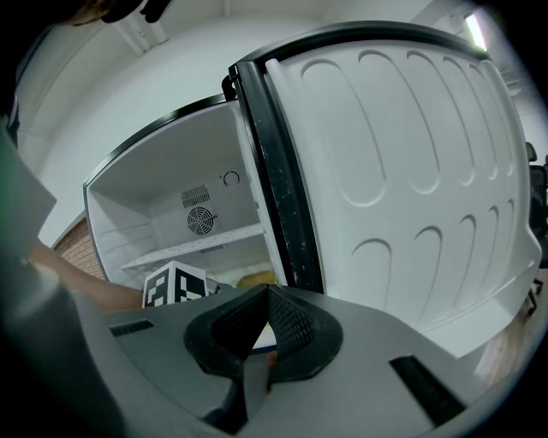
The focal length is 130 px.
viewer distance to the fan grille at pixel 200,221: 36.0 cm
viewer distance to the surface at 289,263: 12.3 cm
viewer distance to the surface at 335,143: 9.1 cm
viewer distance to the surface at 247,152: 16.1 cm
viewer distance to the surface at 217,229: 36.7 cm
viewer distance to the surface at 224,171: 35.4 cm
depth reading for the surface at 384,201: 8.8 cm
